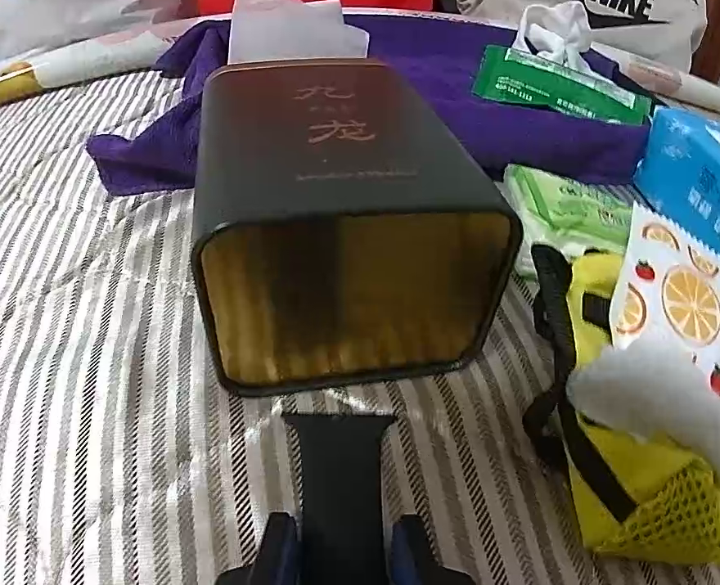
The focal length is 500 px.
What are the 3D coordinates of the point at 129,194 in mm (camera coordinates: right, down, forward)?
(-110, -52, 226)

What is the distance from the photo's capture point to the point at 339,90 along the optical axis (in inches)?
6.36

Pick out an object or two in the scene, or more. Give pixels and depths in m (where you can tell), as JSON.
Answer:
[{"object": "black tin", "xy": [352, 227], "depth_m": 0.111}, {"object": "fruit-print packet", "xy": [688, 300], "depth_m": 0.141}, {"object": "yellow mesh pouch", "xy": [654, 513]}]

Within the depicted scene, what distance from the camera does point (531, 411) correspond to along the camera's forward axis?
145 mm

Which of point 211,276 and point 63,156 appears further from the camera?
point 63,156

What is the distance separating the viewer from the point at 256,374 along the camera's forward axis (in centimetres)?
13.8

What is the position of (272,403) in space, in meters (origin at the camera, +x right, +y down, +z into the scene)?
(-0.026, 0.033, 0.144)

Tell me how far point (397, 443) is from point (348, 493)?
0.022 m

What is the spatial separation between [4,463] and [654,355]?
19.1 cm

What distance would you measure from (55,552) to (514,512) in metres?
0.129

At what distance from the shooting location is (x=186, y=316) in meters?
0.169

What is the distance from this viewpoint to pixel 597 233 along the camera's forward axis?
18.2cm

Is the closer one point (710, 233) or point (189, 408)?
point (189, 408)

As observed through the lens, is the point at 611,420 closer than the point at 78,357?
Yes

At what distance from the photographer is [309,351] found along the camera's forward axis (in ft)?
0.448

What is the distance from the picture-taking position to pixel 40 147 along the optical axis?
10.73 inches

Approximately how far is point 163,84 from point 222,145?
263 mm

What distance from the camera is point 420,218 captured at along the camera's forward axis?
113mm
